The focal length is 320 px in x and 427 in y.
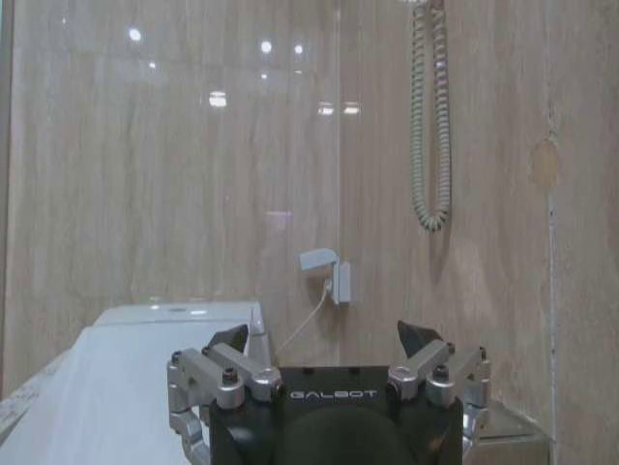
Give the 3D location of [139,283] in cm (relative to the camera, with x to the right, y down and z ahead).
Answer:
(-52.0, 8.8, 92.5)

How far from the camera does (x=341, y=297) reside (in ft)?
3.091

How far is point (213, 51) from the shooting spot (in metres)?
1.038

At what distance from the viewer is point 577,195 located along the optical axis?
0.234 m

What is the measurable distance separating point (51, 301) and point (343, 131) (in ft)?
3.098

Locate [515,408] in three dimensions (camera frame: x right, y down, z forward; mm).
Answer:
(194, 118, 298)

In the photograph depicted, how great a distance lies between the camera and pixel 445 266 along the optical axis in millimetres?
421

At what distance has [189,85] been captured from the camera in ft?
3.339

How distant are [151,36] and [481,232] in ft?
3.628

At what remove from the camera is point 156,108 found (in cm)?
99.5

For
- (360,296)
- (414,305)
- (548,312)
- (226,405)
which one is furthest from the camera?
(360,296)

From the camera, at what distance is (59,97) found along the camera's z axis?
3.107ft

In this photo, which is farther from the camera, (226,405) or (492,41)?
(492,41)

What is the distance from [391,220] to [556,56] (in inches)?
14.82

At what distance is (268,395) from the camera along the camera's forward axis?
0.123 metres

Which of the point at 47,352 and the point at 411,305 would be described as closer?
the point at 411,305

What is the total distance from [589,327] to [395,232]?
37.7 centimetres
